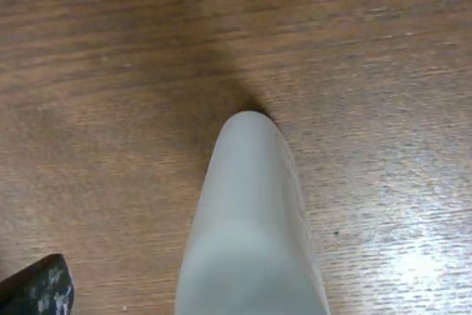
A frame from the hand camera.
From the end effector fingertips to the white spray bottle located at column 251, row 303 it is 24 mm.
